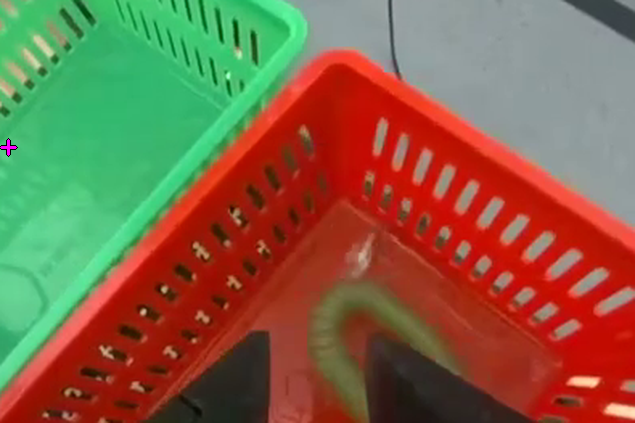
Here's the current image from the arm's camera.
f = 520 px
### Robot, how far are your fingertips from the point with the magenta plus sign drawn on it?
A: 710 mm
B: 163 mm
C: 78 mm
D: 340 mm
B: 163 mm

